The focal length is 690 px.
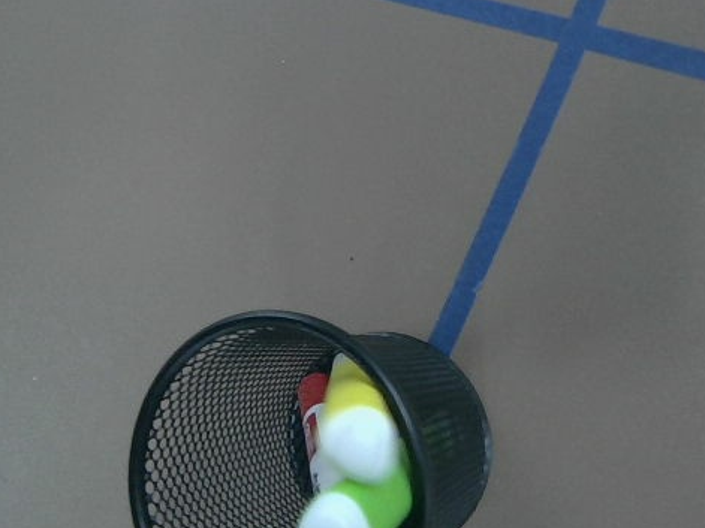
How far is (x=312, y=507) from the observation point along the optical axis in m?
0.177

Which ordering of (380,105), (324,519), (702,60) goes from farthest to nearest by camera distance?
(380,105)
(702,60)
(324,519)

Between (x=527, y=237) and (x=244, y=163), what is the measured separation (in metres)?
0.130

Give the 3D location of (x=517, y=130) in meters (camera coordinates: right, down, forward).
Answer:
(0.063, -0.051, 0.268)

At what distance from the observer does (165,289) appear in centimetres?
32.2

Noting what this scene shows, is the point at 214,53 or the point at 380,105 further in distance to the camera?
the point at 214,53

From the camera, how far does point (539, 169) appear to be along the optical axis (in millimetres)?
263

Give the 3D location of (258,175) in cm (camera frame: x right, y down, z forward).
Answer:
(-4.2, -4.0, 30.9)

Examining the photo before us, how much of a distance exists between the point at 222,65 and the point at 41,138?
115 millimetres

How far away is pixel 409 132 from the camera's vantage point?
0.284m

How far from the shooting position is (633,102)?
253 mm

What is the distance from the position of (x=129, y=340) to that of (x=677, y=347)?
232mm

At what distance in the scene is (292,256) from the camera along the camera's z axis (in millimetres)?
298

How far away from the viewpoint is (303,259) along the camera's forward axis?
0.297m

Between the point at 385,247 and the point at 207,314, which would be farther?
the point at 207,314

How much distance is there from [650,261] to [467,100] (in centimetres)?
9.1

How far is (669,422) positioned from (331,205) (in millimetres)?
149

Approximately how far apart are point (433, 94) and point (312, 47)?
6.3cm

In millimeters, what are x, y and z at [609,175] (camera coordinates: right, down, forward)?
(92, -32, 253)

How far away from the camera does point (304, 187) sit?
0.984 feet

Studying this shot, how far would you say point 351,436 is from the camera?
0.185m

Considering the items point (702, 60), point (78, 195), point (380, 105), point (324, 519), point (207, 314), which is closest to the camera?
point (324, 519)

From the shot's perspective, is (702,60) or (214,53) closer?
(702,60)
